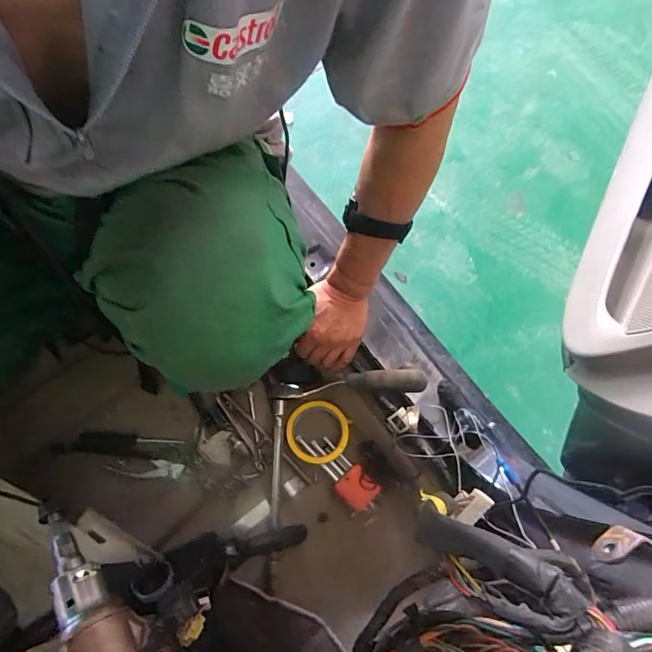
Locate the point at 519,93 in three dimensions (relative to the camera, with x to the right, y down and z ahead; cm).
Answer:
(51.0, -60.9, 116.8)

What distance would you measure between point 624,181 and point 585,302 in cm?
19.9

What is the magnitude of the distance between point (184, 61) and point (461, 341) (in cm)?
84.7

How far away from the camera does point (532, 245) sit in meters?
1.051

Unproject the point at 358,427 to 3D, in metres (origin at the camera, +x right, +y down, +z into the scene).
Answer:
(0.048, 0.168, 0.629)

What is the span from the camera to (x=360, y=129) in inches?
42.38

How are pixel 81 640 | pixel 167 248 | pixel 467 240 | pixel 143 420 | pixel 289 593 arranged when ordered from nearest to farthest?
pixel 167 248
pixel 81 640
pixel 289 593
pixel 143 420
pixel 467 240

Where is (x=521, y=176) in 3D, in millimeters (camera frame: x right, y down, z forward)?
(491, -369, 1095)

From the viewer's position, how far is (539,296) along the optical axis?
3.290ft

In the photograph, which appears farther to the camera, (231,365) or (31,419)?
(31,419)

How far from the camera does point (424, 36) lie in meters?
0.284

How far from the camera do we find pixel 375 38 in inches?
10.79

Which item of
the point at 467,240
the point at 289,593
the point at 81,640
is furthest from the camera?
the point at 467,240

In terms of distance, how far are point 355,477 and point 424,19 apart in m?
0.527

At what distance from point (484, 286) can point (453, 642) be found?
881 millimetres

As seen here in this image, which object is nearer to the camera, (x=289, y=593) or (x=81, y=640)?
(x=81, y=640)

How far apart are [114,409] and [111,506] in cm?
14.6

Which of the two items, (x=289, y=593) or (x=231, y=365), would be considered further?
(x=289, y=593)

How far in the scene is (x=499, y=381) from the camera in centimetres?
94.6

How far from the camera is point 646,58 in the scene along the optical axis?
1213 mm

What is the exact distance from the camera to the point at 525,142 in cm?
112.2

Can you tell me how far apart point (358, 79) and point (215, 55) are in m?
0.107

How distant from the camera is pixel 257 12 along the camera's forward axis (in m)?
0.237
